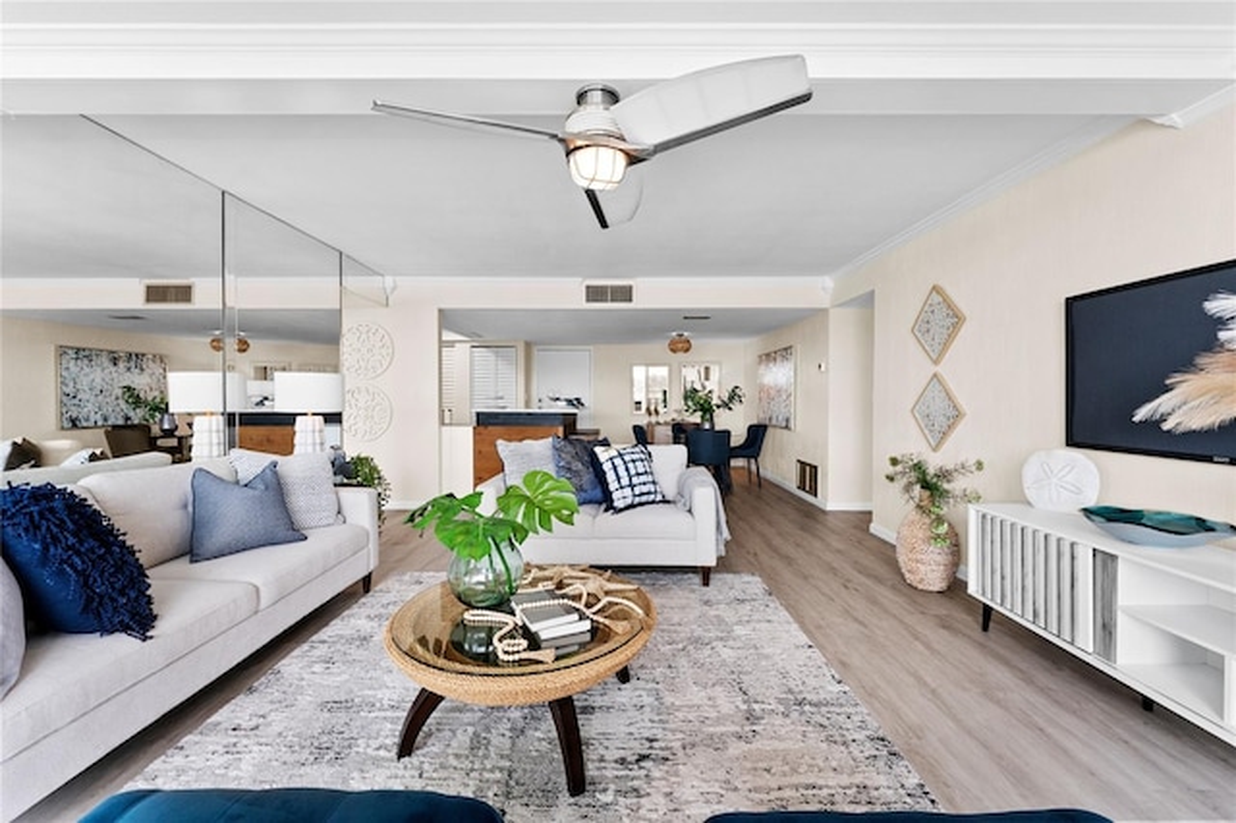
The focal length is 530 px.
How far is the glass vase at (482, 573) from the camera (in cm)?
191.4
